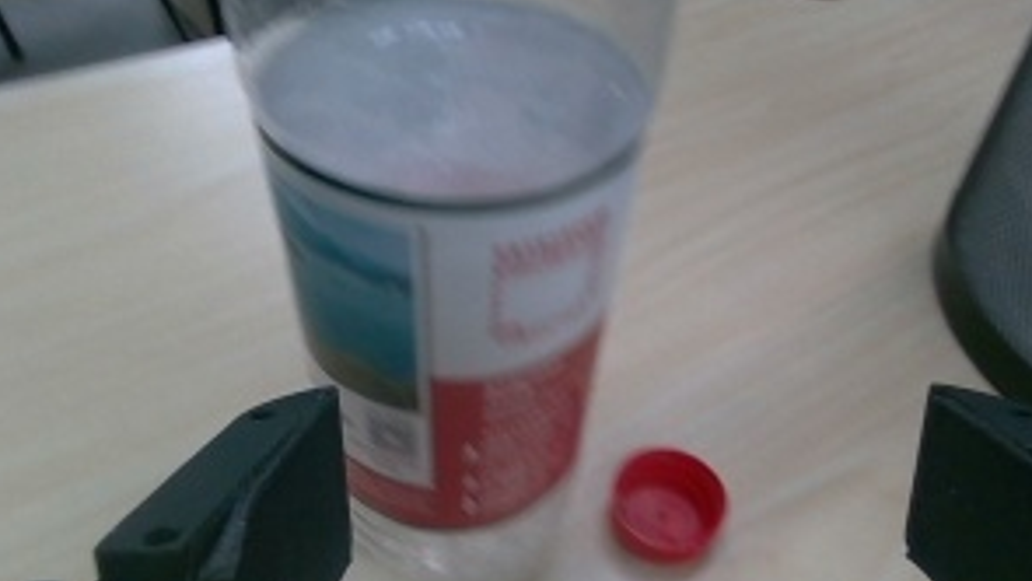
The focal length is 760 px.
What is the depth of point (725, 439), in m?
0.239
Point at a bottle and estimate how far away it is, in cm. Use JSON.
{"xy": [449, 78], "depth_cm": 10.2}
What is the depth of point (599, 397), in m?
0.246
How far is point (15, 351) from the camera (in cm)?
23.7
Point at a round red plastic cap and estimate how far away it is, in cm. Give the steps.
Location: (666, 488)
Edge pixels: (613, 505), (725, 505)
Size in pixels = 725 - 613 = 112 px
Real size: about 3.2 cm
Depth = focal length * real size / size in pixels = 760 * 3.2 / 112 = 21.7 cm
